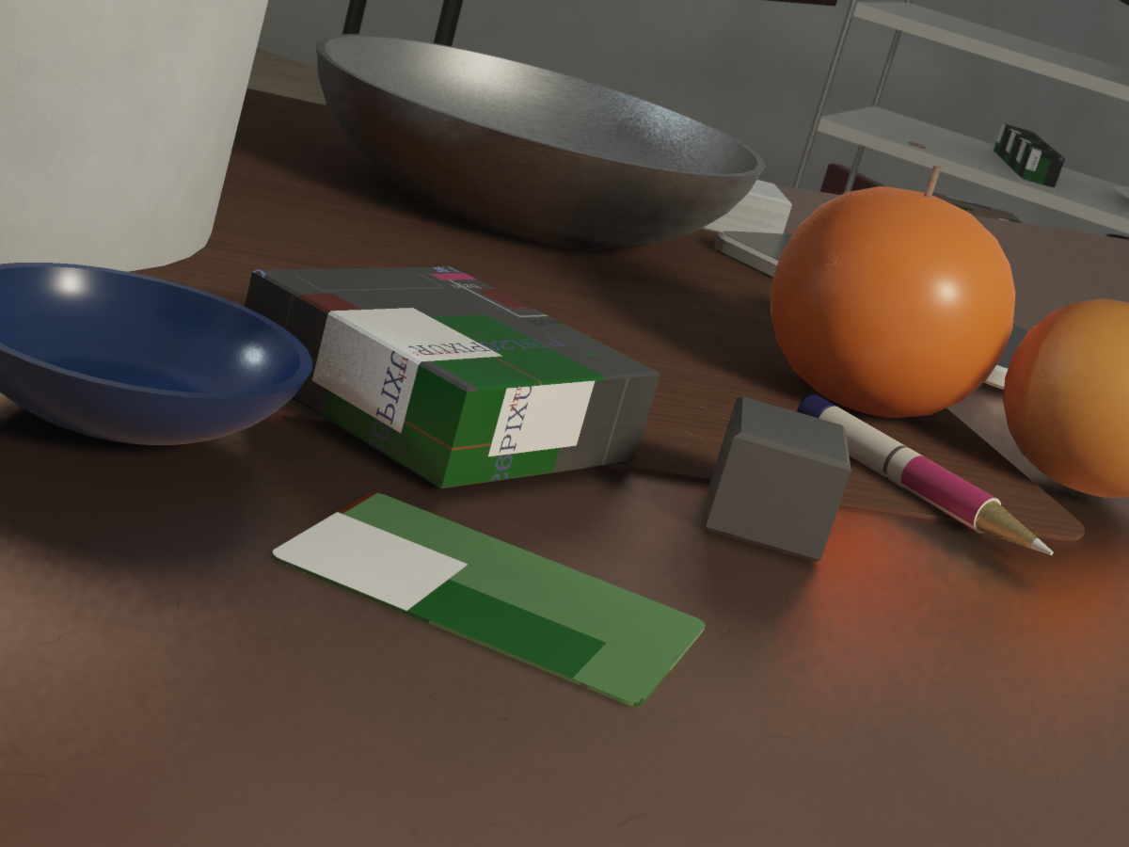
[request] At what distance from the camera does the bowl seen at (140, 352) appear? (in cm)
[reply] 48.4
[request] At what distance from the camera does the marker seen at (924, 477) appear? (in cm)
[reply] 55.9
[request] At what distance from the camera does the card seen at (497, 596) appear? (in cm)
[reply] 41.9
[request] At what distance from the camera does the point at (932, 258) appear? (in cm)
[reply] 59.6
[request] At what distance from the camera does the point at (433, 816) appear? (in cm)
[reply] 32.8
[request] At what distance from the camera does the point at (114, 385) appear? (in cm)
[reply] 41.3
[request] Tell me whether the point at (1073, 473) is closer to the camera than the point at (415, 364). Reply YES or NO.
[reply] NO
[request] Would you say the point at (462, 767) or the point at (509, 129) is farther from the camera?
[reply] point at (509, 129)
